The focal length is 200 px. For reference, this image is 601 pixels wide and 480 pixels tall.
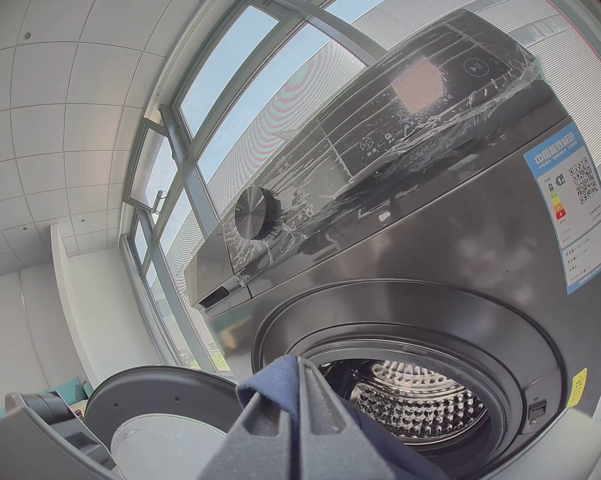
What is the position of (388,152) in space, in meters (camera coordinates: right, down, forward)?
(0.063, -0.063, 0.131)

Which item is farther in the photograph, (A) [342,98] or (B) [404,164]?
(A) [342,98]

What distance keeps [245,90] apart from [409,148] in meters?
1.57

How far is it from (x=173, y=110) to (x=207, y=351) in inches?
110.19

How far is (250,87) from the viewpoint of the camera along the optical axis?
118.0cm

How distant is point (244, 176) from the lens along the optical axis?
131.0 centimetres

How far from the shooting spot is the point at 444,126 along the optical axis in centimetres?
10.5

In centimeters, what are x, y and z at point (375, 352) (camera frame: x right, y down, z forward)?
(7.7, 11.1, 17.3)

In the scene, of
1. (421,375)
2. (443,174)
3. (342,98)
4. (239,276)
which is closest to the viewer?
(443,174)

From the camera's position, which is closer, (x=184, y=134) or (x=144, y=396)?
(x=144, y=396)

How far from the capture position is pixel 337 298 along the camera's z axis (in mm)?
191

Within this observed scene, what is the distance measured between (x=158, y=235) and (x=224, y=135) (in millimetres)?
1762

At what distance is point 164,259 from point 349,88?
9.579 ft

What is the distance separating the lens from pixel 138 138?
1.65 m

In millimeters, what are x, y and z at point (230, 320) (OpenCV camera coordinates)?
(-117, 134, 303)

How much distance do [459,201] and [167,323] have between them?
3794mm

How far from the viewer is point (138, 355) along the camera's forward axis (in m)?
2.36

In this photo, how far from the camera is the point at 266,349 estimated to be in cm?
27.4

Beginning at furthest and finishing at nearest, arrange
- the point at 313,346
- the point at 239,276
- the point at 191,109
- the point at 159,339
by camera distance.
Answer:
the point at 159,339, the point at 191,109, the point at 239,276, the point at 313,346

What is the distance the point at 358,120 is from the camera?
144 millimetres

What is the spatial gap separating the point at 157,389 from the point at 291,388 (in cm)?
34.3

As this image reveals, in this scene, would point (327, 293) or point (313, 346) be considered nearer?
point (327, 293)

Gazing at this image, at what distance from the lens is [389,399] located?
42.4 centimetres
